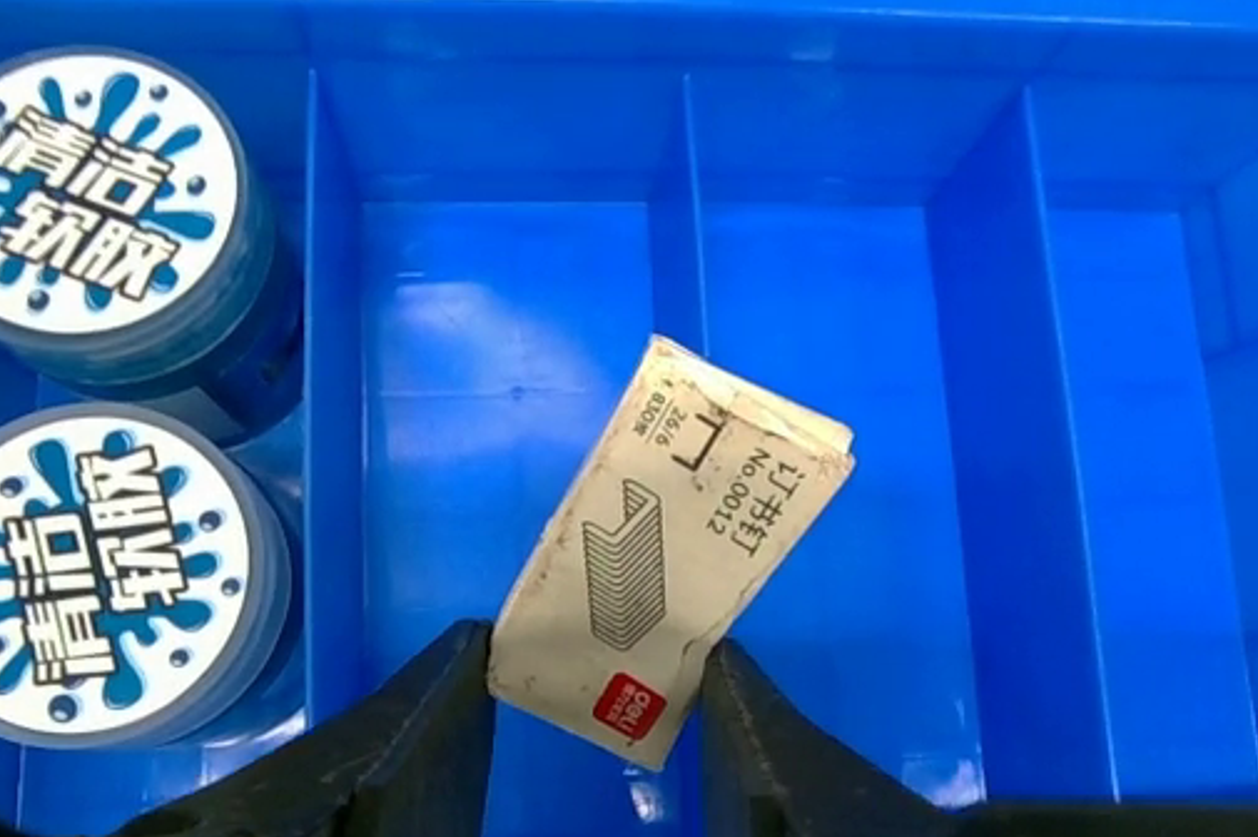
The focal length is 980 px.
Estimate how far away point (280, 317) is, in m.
0.214
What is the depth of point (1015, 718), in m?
0.242
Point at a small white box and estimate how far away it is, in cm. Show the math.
Position in the image: (671, 549)
Endpoints: (562, 500), (747, 604)
Apparent span = sqrt((747 - 562)^2 + (604 - 500)^2) = 212 px
Physical span: about 2.9 cm
Distance from the camera = focal length * physical span / apparent span = 980 * 2.9 / 212 = 13.4 cm
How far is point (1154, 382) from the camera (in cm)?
28.5
